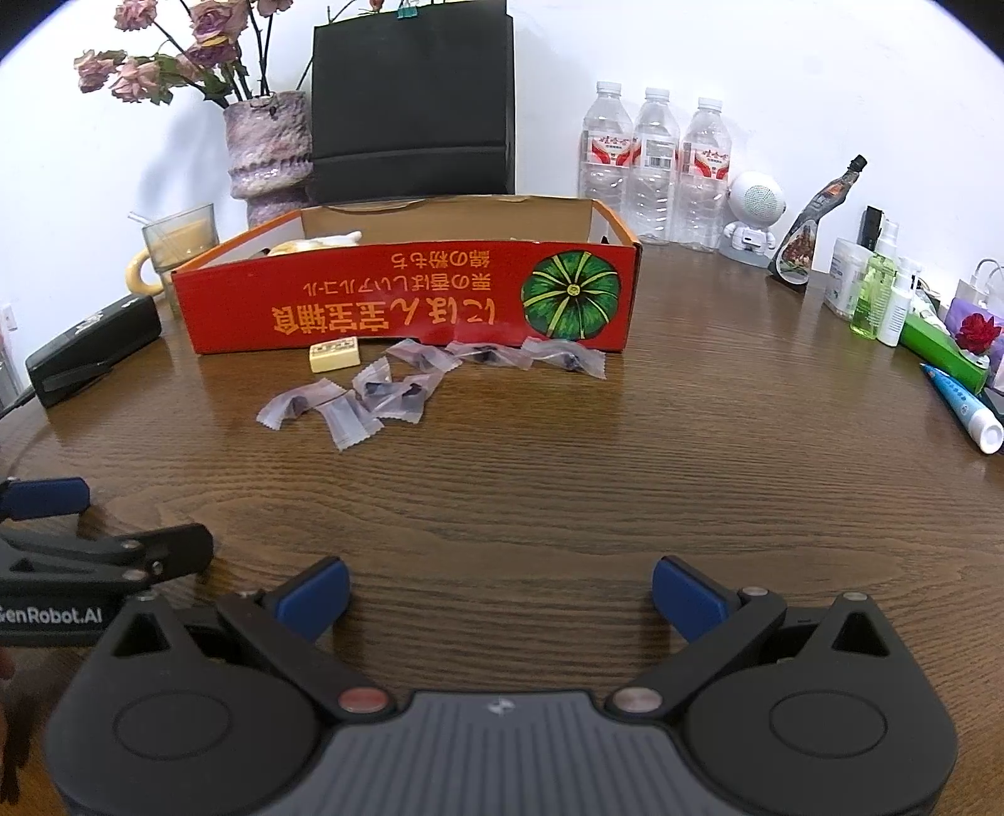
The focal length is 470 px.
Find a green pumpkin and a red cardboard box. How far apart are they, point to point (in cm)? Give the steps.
Green pumpkin: at (570, 293), depth: about 26.3 cm
Red cardboard box: at (507, 270), depth: about 25.7 cm
Gap in the image plane: about 3.9 cm
Depth gap = 26.3 - 25.7 = 0.6 cm
Distance = sqrt(gap in the image plane^2 + depth gap^2) = sqrt(3.9^2 + 0.6^2) = 3.9 cm
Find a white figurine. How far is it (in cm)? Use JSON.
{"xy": [754, 194], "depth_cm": 47.7}
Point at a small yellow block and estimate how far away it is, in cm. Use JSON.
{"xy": [329, 355], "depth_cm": 26.7}
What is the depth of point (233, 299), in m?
0.27
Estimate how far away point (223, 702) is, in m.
0.05
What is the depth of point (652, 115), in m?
0.47
